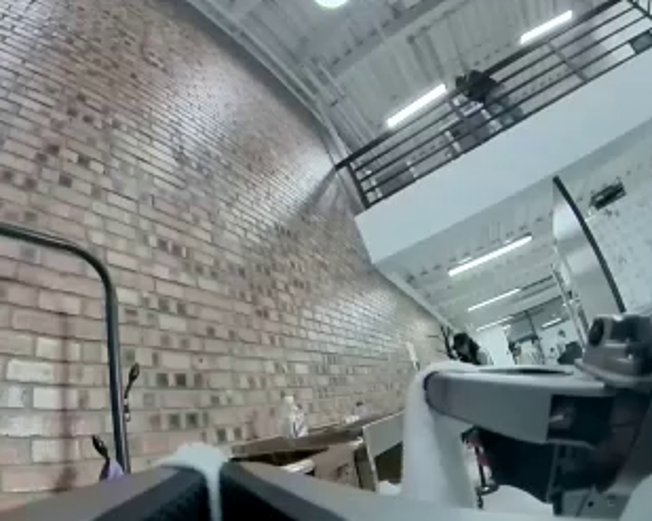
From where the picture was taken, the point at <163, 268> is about 39 in away.
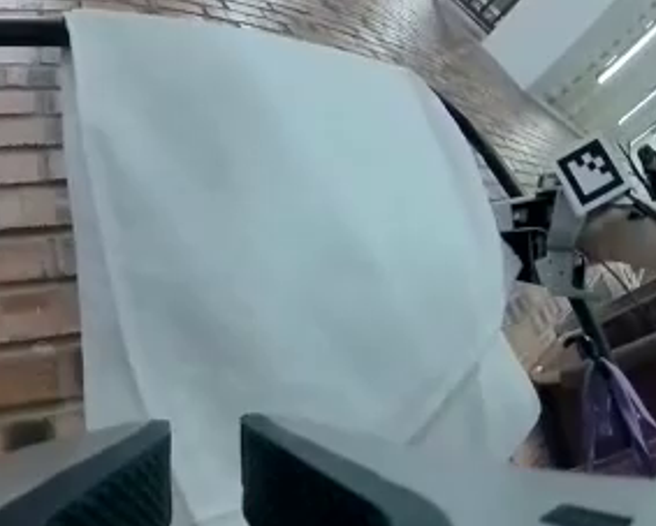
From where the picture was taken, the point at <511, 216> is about 15 in away.
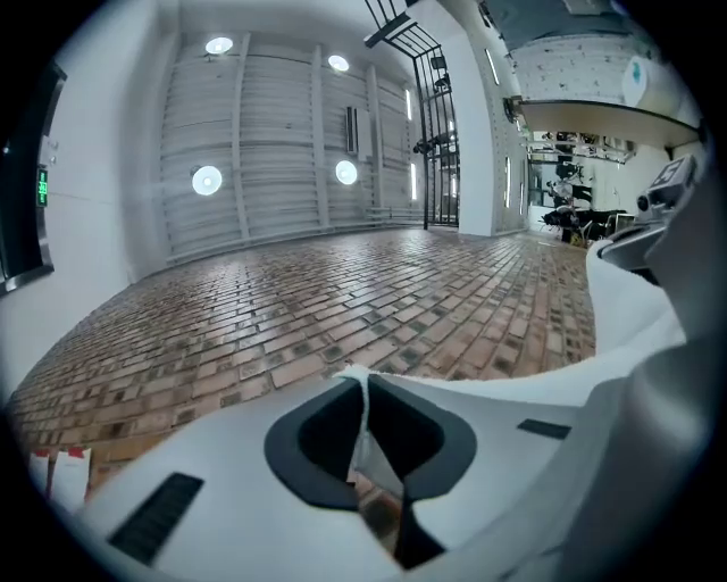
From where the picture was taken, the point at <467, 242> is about 76 in away.
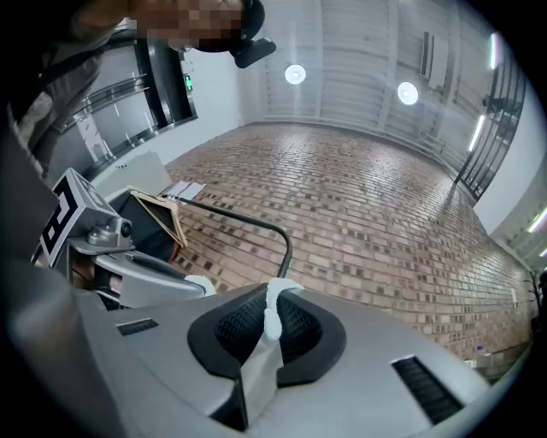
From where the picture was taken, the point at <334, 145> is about 70 in away.
